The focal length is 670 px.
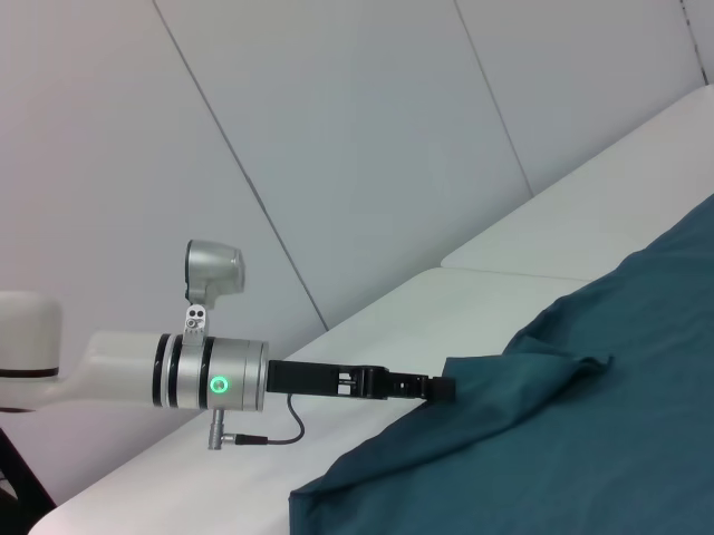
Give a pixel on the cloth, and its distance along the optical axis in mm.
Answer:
[602,447], 438 mm

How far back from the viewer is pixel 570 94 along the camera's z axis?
1066mm

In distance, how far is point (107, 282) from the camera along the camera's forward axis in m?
0.824

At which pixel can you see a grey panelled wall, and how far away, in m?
[336, 134], 0.924 m

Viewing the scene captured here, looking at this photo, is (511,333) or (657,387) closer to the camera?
(657,387)

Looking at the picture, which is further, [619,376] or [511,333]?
[511,333]

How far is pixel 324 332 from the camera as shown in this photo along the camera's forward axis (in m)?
0.948

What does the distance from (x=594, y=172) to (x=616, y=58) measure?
0.746 feet

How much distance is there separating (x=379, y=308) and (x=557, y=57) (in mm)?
494

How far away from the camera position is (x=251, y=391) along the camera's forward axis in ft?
1.591

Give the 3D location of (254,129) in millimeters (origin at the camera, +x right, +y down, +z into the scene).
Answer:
(-141, -184, 880)

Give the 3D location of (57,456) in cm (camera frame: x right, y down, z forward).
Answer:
(-36.9, 22.4, 82.3)

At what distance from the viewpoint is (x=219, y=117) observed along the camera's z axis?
0.859 m

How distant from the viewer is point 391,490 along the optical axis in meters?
0.497

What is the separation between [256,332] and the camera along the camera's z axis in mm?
912

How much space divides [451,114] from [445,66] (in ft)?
0.222

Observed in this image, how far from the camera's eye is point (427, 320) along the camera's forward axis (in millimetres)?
777

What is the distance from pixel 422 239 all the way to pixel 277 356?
27.1cm

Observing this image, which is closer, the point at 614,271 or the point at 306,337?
the point at 614,271
